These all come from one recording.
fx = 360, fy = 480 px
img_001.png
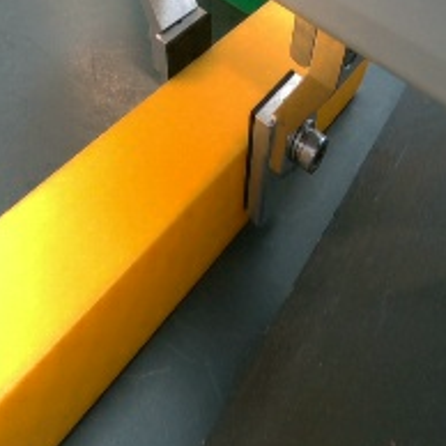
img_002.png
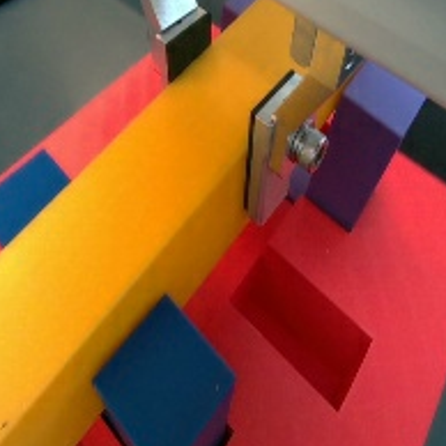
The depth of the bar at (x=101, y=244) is 101 millimetres.
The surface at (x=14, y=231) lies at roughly 120 millimetres from the camera.
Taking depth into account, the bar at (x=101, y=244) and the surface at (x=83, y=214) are 11 millimetres apart.
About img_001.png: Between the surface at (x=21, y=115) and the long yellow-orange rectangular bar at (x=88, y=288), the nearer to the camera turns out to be the long yellow-orange rectangular bar at (x=88, y=288).
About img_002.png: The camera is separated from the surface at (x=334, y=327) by 189 millimetres.
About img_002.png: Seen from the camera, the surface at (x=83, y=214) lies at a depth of 106 millimetres.
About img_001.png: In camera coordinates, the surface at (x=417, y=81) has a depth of 60 millimetres.
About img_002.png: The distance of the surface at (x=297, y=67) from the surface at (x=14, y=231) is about 111 millimetres.
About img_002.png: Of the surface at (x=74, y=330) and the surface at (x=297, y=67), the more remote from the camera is the surface at (x=297, y=67).
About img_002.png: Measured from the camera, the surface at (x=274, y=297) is 213 millimetres away.
